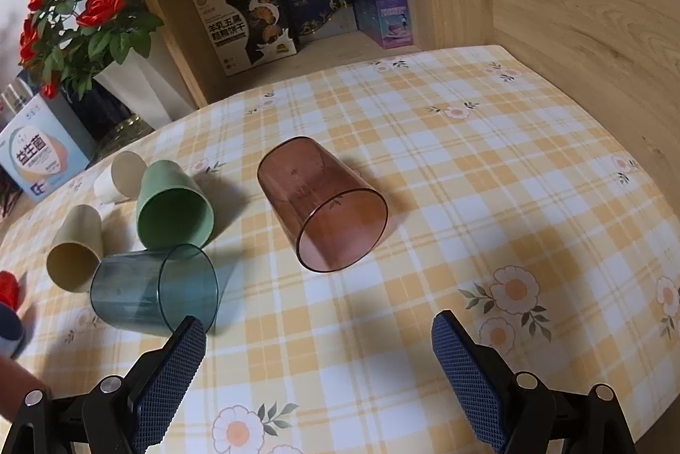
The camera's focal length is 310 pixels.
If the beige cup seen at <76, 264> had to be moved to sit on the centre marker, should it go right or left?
right
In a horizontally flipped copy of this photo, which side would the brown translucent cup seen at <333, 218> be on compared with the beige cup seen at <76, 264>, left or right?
left
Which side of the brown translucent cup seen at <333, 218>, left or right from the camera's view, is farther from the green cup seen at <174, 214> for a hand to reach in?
right
